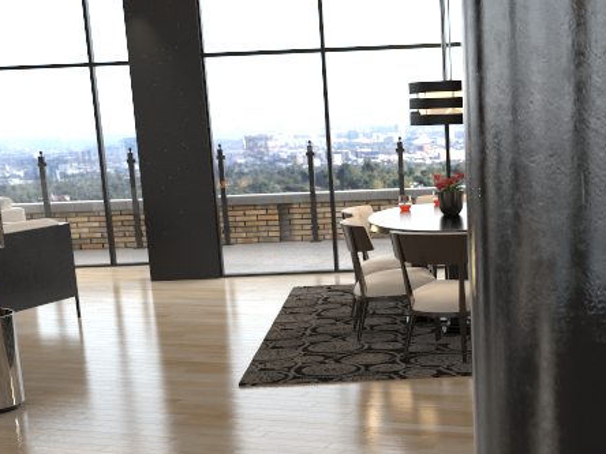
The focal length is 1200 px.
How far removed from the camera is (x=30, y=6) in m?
12.8

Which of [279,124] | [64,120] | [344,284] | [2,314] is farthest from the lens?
[64,120]

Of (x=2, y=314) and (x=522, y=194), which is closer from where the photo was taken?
(x=522, y=194)

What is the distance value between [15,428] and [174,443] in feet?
3.28

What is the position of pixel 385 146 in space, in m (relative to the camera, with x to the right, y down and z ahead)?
(0.78, -0.74, 11.46)

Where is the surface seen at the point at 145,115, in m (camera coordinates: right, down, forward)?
(-1.42, -0.99, 11.53)

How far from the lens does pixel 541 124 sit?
2.23 metres

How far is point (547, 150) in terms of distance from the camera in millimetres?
2232

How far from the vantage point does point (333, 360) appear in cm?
753

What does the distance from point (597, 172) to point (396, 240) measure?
5179 mm

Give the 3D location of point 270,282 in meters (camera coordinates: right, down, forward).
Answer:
(-0.29, 0.51, 11.16)

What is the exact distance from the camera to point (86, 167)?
42.5 feet

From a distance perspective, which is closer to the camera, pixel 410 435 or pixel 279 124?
pixel 410 435

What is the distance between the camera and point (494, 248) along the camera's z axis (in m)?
2.33

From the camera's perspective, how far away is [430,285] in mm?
7575

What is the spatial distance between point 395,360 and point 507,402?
16.7 ft

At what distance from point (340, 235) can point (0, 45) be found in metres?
4.04

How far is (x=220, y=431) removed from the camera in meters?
6.07

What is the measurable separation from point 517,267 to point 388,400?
428 centimetres

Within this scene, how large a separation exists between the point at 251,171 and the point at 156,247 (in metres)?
1.15

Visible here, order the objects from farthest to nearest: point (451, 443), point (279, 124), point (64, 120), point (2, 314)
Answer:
point (64, 120)
point (279, 124)
point (2, 314)
point (451, 443)

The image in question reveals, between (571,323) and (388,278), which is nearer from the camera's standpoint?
(571,323)

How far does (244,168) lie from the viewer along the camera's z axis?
11609 mm
